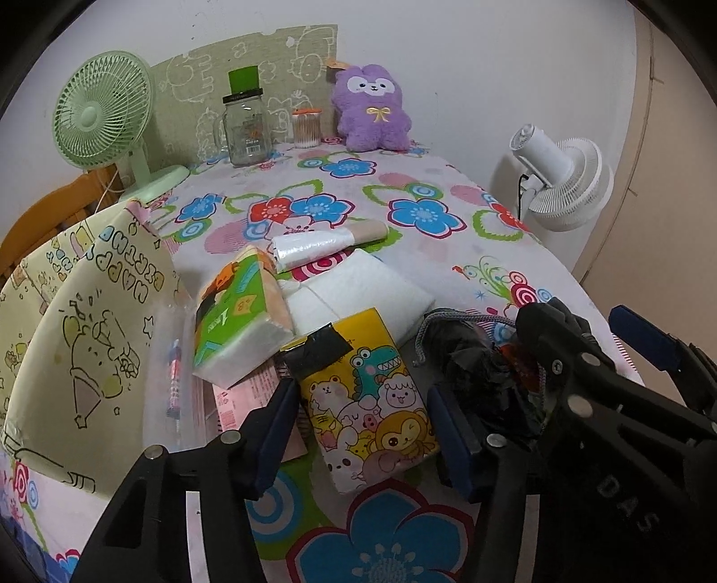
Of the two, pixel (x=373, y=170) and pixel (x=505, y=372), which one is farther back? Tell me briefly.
Of pixel (x=373, y=170) and pixel (x=505, y=372), the one sitting further away is pixel (x=373, y=170).
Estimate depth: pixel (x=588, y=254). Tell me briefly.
From the lens, pixel (x=588, y=254) is about 88.5 centimeters away.
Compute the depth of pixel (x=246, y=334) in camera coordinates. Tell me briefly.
The estimated depth of pixel (x=246, y=334) from the camera is 11.7 centimeters.
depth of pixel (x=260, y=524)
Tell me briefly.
From the viewpoint of this photo, pixel (x=260, y=524) is 9.4 centimeters away.
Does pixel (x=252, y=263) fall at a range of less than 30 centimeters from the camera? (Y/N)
Y.
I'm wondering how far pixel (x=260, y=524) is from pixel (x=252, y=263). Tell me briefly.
The Euclidean distance from pixel (x=252, y=263) to pixel (x=260, y=524) measures 13.5 centimeters.
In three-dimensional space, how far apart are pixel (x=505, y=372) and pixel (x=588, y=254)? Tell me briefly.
Going straight from pixel (x=505, y=372) to pixel (x=588, y=254) covers 124.5 centimeters.
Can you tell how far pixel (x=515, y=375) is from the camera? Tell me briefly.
Relative to the camera, pixel (x=515, y=375) sits at a depth of 11.3 centimeters.
